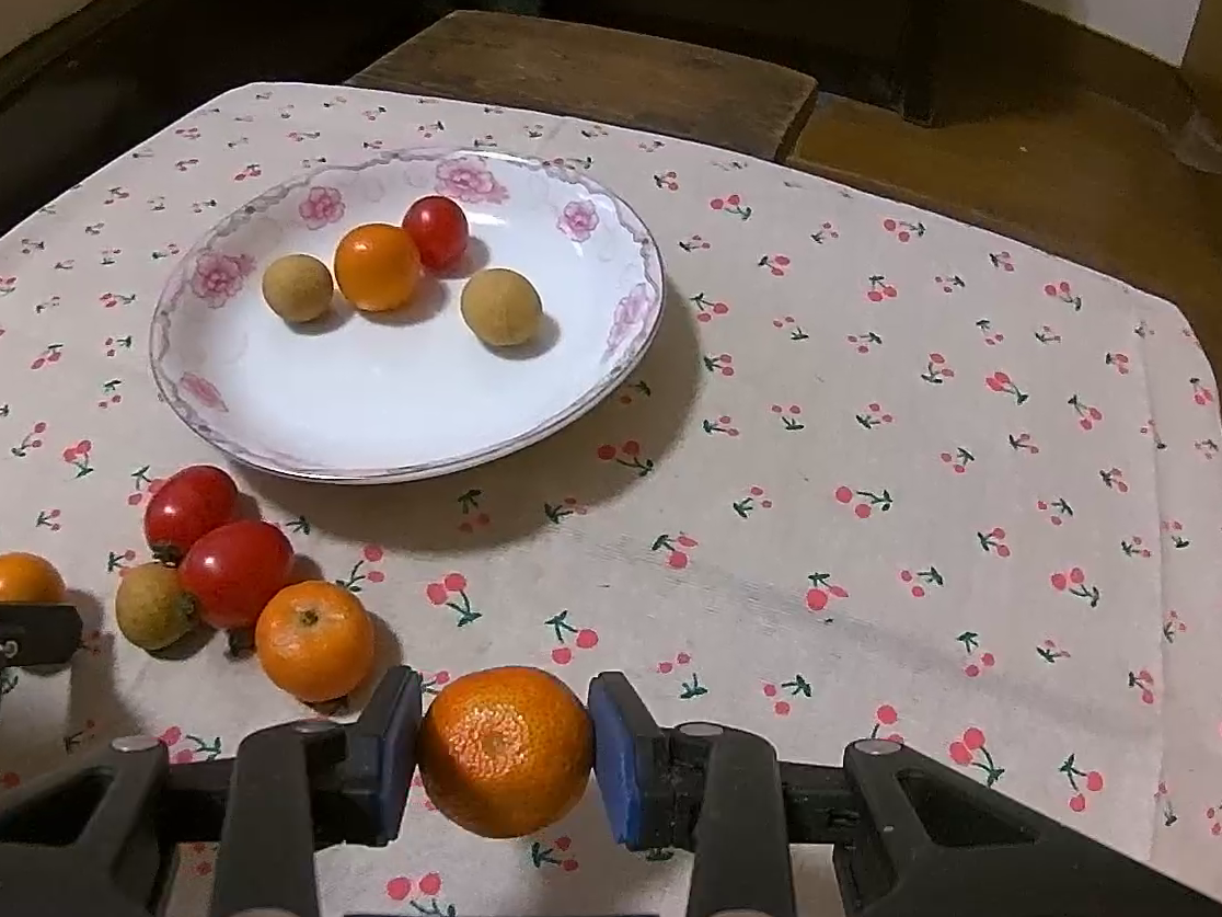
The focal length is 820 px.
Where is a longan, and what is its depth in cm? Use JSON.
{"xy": [154, 606], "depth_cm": 22.3}
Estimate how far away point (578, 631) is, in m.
0.231
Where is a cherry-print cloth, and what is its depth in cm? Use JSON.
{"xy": [875, 439], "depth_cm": 26.2}
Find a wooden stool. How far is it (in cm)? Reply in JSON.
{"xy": [581, 66], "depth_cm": 46.4}
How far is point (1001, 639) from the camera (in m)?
0.213
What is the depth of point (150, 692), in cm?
22.7
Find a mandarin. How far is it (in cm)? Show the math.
Position in the image: (314, 638)
Opposite edges: (254, 643), (376, 643)
Span in the image = 376 - 254 = 122 px
Actual span ≈ 3.4 cm
Depth = focal length · actual span / span in the image = 820 · 3.4 / 122 = 22.9 cm
